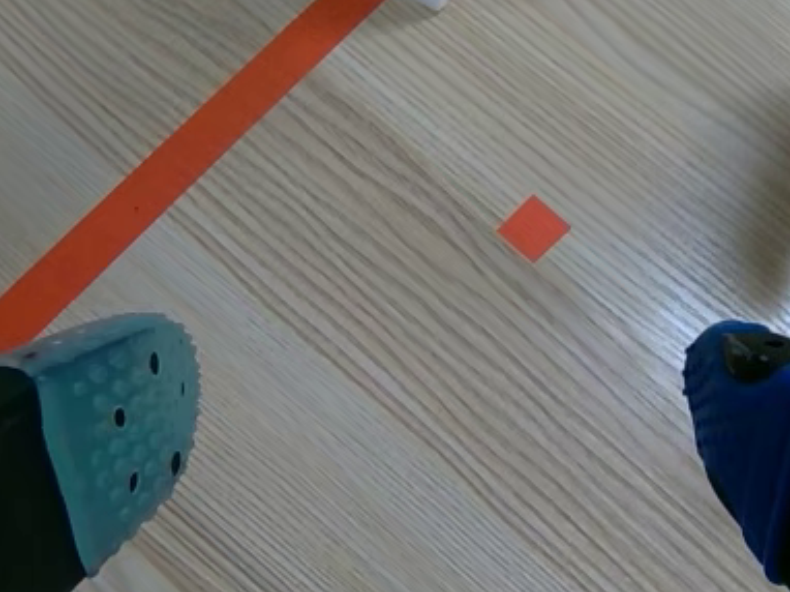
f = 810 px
Is the small red square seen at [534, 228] narrow enough to fit between the fingers when they open to 8.4 millimeters?
A: No B: Yes
=> A
Toward which side of the image, left or right, must the small red square move to be horizontally centred?
A: left B: right
=> A
